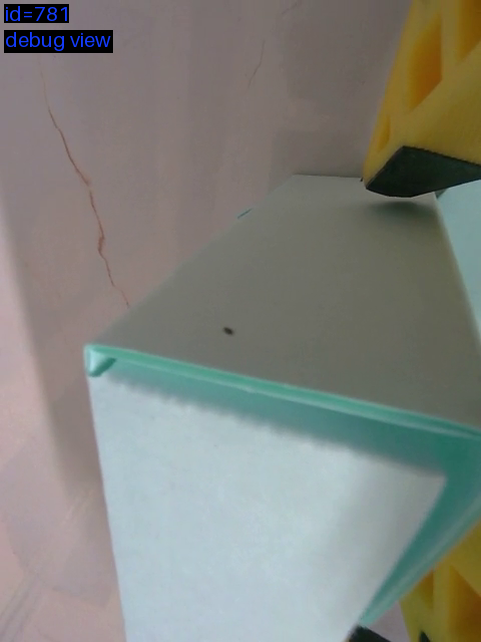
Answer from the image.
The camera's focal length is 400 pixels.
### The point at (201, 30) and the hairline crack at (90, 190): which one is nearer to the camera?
The point at (201, 30)

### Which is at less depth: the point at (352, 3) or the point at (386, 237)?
The point at (386, 237)

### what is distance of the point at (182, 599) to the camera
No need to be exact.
3 in

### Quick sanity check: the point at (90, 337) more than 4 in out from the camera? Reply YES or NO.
YES

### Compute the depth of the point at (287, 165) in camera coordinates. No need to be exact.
5 in

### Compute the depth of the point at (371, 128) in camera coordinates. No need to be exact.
4 in

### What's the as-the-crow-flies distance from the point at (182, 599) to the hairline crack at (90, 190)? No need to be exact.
5 in

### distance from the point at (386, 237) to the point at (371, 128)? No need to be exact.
2 in

